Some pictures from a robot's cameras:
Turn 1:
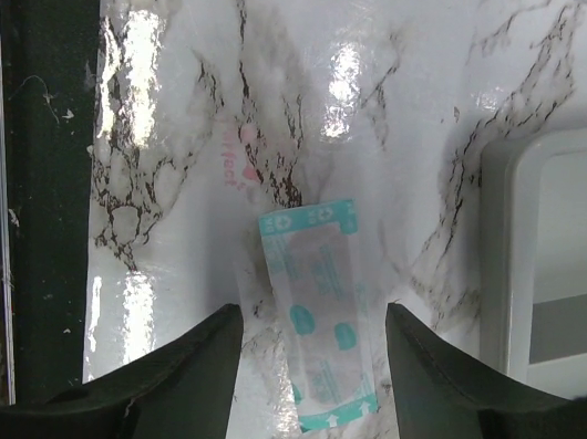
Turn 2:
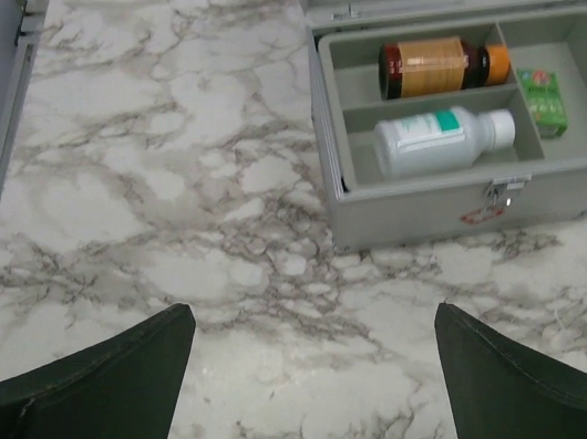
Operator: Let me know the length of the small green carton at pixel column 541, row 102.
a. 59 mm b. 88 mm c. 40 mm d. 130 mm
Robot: a
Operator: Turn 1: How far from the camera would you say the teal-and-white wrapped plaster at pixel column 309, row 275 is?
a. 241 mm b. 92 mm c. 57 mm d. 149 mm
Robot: d
